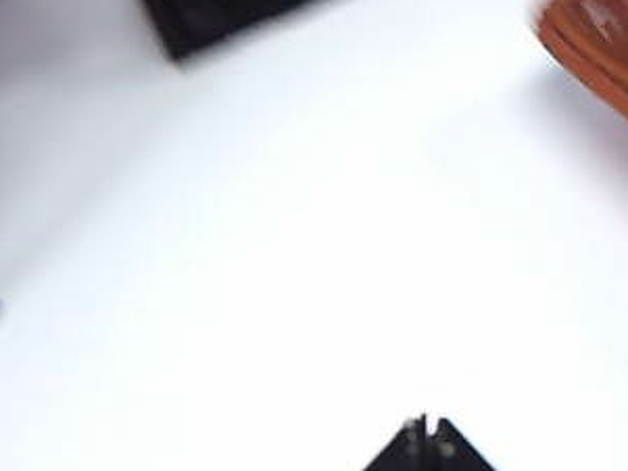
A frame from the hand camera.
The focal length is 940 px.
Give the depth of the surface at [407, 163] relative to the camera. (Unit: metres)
About 0.475 m
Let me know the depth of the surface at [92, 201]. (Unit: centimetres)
About 53.9 cm
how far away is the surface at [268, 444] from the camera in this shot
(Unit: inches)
About 15.3 in
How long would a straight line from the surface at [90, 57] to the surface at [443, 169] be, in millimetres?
About 288 mm
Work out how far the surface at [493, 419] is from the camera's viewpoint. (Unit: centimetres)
About 35.9 cm
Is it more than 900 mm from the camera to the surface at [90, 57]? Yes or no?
No
